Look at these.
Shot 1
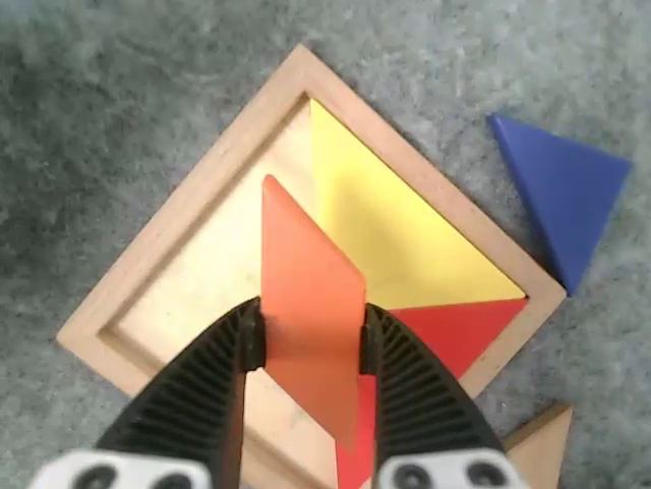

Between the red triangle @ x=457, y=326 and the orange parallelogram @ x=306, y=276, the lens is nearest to the orange parallelogram.
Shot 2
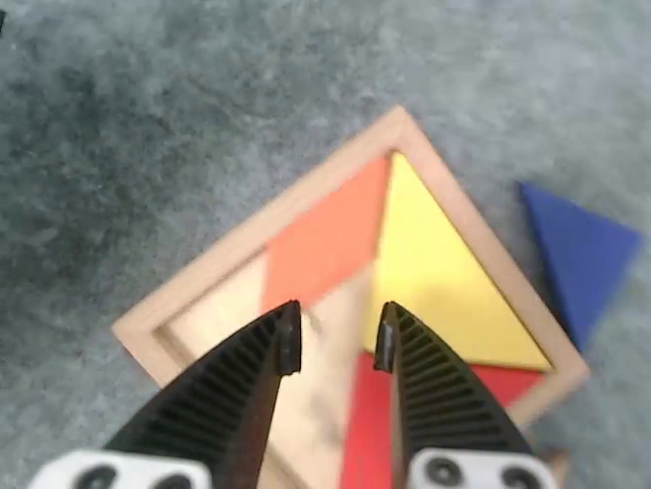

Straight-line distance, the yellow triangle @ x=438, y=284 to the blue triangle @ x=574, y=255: 0.050 metres.
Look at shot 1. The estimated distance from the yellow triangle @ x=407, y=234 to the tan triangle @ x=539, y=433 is 0.087 metres.
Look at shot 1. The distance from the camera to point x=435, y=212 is 0.152 metres.
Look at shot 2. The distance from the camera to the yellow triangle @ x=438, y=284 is 0.159 metres.
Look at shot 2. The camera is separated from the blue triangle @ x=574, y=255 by 0.164 metres.
